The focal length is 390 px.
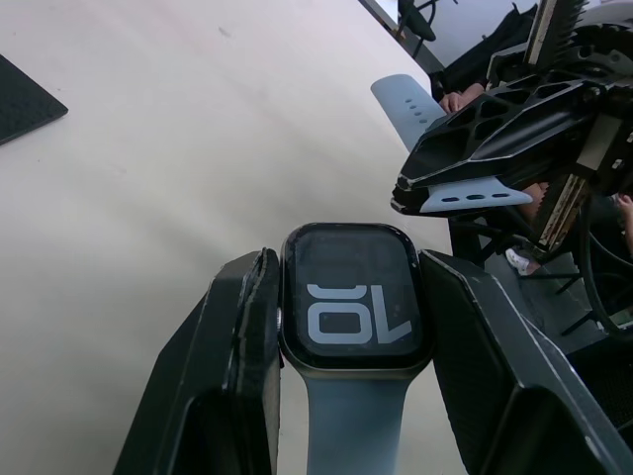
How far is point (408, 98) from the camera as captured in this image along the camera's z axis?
16.2 centimetres

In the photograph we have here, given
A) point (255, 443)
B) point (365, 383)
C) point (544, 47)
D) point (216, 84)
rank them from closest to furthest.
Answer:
1. point (255, 443)
2. point (365, 383)
3. point (544, 47)
4. point (216, 84)

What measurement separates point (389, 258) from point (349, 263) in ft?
0.033

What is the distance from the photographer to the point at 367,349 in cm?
7.9

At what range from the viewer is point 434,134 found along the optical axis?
0.107 m

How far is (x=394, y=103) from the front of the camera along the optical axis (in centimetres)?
16.3

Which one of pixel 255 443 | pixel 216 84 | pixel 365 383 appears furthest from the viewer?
pixel 216 84

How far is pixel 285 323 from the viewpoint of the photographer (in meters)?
0.083

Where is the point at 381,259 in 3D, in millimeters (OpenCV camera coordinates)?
(17, 6, 95)

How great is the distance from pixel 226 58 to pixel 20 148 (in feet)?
0.462

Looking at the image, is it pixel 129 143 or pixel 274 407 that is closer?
pixel 274 407

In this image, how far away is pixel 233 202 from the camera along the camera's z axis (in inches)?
6.96

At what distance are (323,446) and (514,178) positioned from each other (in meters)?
0.086

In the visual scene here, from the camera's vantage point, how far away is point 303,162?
230mm

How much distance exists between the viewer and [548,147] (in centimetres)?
11.2

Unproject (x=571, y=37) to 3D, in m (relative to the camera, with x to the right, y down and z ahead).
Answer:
(0.093, -0.071, 0.137)

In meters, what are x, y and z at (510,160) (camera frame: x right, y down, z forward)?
(0.052, -0.019, 0.099)

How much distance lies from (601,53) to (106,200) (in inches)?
7.26

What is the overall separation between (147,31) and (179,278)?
0.145 metres

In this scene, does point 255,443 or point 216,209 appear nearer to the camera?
point 255,443

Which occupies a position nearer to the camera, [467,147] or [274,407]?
[274,407]

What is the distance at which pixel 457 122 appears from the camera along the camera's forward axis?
0.110 metres
